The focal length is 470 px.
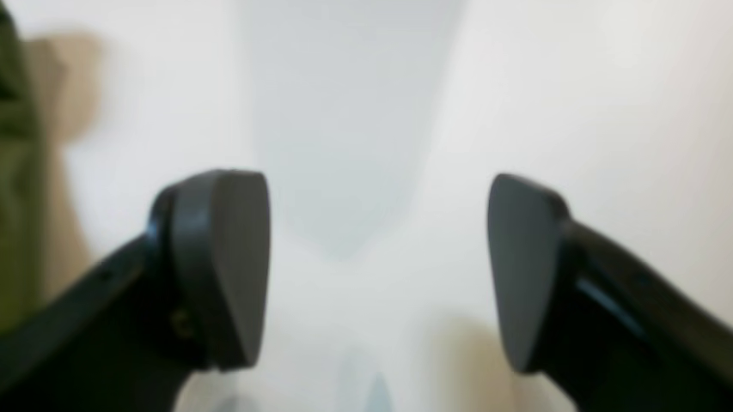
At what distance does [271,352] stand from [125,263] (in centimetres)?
10.3

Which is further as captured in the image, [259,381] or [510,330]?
[259,381]

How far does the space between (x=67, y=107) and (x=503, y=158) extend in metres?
0.175

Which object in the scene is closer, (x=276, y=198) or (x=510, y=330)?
(x=510, y=330)

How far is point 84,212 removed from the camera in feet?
0.579

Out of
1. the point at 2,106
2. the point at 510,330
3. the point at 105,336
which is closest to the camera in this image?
the point at 105,336

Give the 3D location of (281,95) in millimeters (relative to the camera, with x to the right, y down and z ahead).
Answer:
(-34, -44, 196)

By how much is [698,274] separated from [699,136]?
0.066m

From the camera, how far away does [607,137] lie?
0.215 meters

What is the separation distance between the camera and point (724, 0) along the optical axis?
24.1 cm

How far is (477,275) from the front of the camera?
193 mm

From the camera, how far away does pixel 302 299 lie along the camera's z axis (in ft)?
0.592

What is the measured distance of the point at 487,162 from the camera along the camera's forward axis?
204mm

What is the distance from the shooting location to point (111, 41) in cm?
19.2

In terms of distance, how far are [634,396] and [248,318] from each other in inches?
2.68

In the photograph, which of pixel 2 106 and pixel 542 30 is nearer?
pixel 2 106

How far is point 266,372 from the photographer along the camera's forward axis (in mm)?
172

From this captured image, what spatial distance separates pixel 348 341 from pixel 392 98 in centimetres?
10.2

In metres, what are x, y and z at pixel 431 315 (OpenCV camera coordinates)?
(0.026, 0.044, 0.186)

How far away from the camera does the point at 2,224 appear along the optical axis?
16.1cm

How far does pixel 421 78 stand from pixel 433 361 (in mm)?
119

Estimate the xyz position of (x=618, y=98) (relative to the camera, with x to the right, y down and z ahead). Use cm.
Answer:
(11.7, -5.0, 21.9)

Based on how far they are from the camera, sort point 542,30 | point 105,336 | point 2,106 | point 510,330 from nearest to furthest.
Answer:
point 105,336 < point 510,330 < point 2,106 < point 542,30
